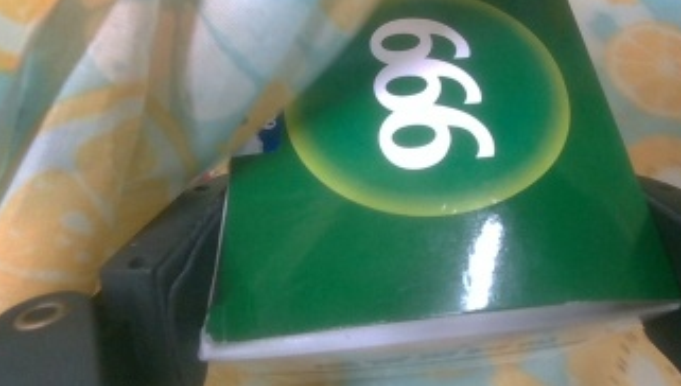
<question>How far would I have to move to get from the surface at 637,302 to the glossy green box at 431,202 in a straight line?</question>
<answer>Approx. 33mm.</answer>
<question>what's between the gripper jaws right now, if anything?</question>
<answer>a green box</answer>
<question>Depth reading at the surface at 92,374?</question>
<answer>Approx. 53mm.</answer>
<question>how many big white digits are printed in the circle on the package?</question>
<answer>three</answer>
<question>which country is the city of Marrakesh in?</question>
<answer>Morocco</answer>
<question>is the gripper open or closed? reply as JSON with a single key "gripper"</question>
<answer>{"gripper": "open"}</answer>
